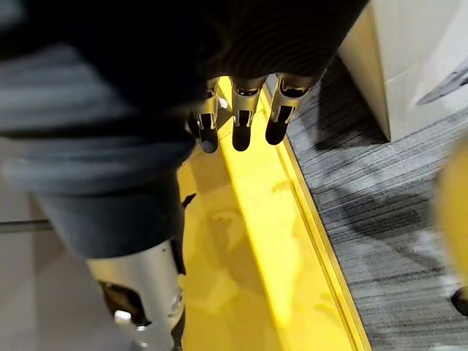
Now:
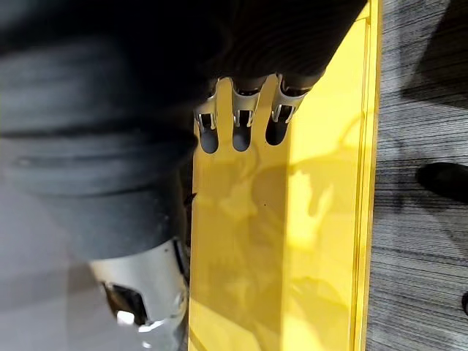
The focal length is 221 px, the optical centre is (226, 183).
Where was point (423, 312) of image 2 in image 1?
[427, 334]
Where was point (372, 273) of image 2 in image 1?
[367, 309]
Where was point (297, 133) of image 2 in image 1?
[244, 205]
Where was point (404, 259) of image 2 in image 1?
[386, 286]
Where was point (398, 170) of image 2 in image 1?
[343, 206]
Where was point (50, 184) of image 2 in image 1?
on the gripper
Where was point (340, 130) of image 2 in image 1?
[277, 194]
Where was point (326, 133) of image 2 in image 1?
[267, 199]
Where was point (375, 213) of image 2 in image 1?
[342, 250]
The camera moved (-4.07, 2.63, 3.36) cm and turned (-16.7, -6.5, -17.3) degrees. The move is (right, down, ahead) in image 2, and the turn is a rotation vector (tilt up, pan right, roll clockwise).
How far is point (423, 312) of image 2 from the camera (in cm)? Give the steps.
Same point in image 1: (427, 334)
Lens distortion: too large to triangulate
Depth ≈ 48.7 cm
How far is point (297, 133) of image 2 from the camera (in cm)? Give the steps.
Same point in image 1: (244, 205)
Lens distortion: small
Without the rotation = (244, 205) rotated by (16.7, 6.5, 17.3) degrees = (272, 149)
Disparity in x = 272 - 297 = -25 px
Pixels from centre = 272 - 226 = 46 px
Depth = (focal length * move right - pixels from centre * move ahead) / disparity = (221 * (-4.07) - 46 * 3.36) / (-25) = (-899.47 - 154.56) / (-25) = -1054.03 / (-25) = 42.2 cm
